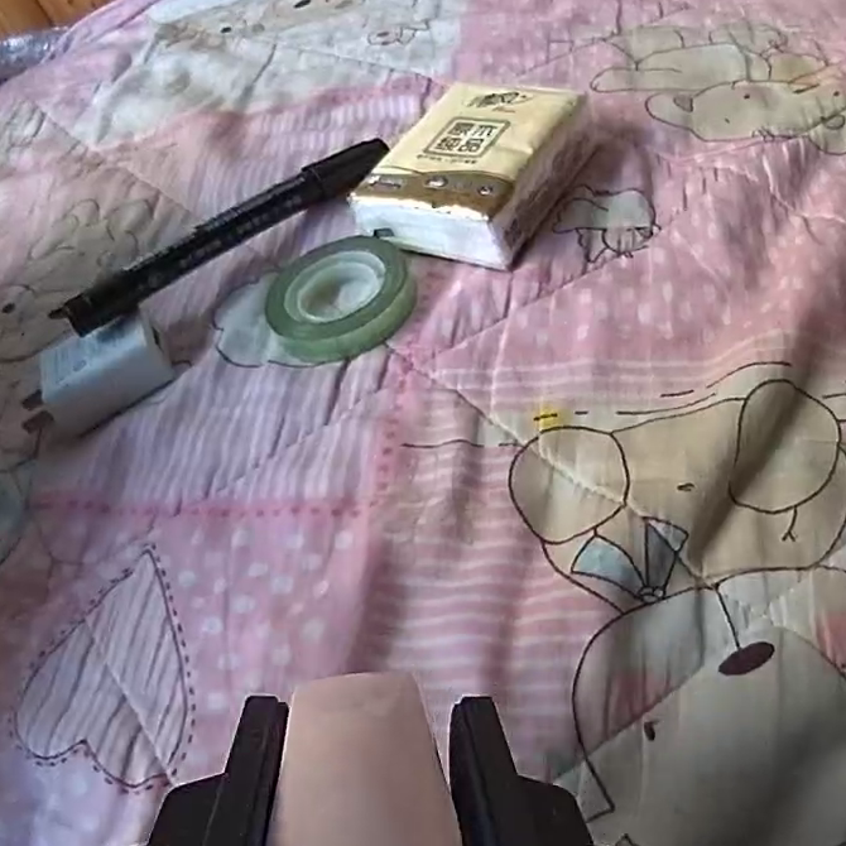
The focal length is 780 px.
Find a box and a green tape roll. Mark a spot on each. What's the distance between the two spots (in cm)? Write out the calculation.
Box: pixel (472, 174), depth ≈ 21.9 cm
Green tape roll: pixel (340, 299), depth ≈ 24.0 cm
Offset in the image plane ≈ 5.4 cm
Depth offset = 24.0 − 21.9 = 2.1 cm
Distance = √(offset in the image plane² + depth offset²) = √(5.4² + 2.1²) = 5.8 cm
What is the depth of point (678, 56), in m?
0.261
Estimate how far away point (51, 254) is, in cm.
33.7
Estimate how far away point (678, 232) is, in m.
0.212
